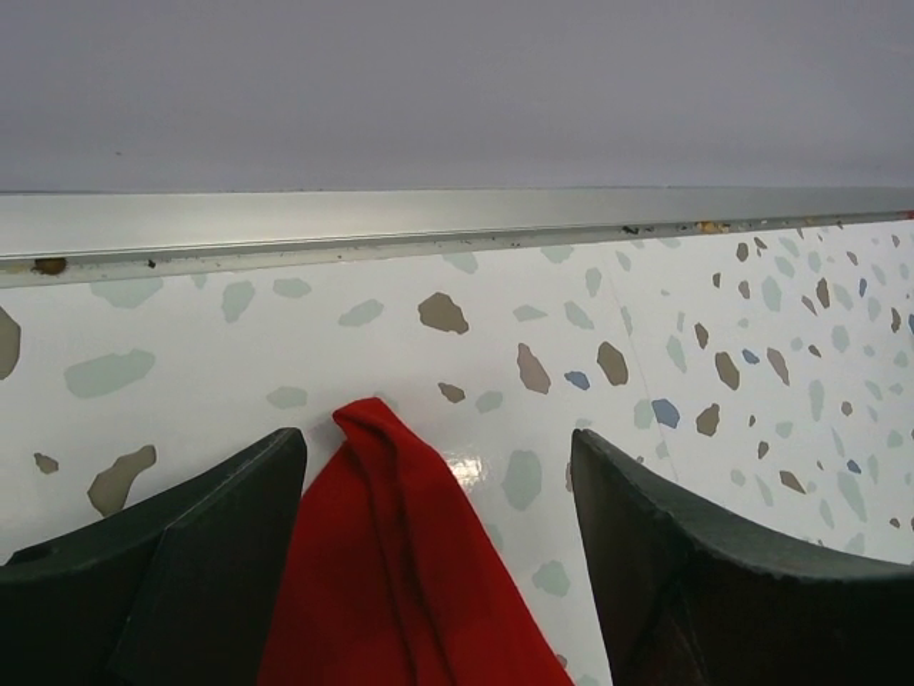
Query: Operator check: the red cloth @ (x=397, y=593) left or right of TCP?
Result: Left
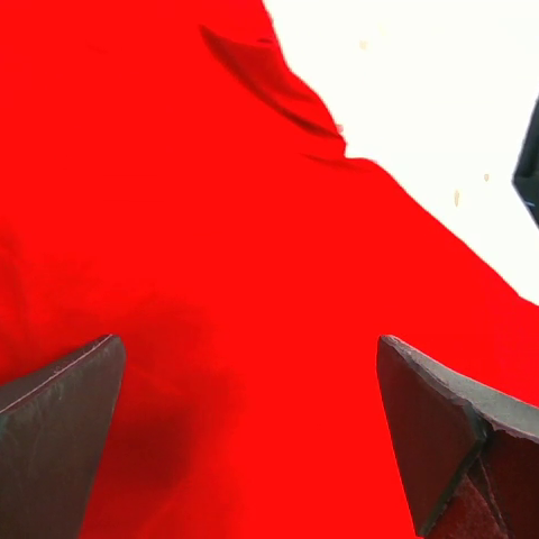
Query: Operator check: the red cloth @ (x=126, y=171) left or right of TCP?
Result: Left
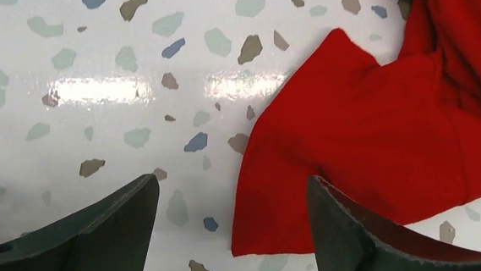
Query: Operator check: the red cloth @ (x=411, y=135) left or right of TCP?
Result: Right
